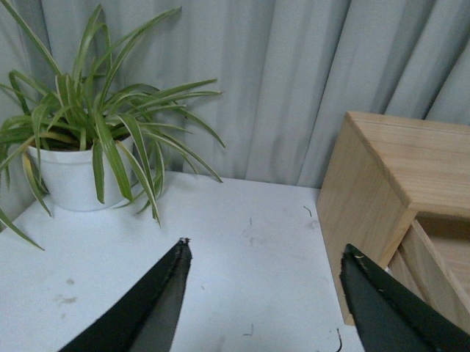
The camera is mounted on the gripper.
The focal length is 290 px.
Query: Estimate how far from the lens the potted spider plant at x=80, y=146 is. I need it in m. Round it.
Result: Around 0.43 m
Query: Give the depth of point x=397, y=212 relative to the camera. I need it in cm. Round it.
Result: Around 30 cm
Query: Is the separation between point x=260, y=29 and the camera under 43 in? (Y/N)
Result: Y
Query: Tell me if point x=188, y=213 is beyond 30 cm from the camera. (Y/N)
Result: Y
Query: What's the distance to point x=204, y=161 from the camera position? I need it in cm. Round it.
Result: Around 61 cm
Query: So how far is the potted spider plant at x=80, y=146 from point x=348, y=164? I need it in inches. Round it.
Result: Around 16 in
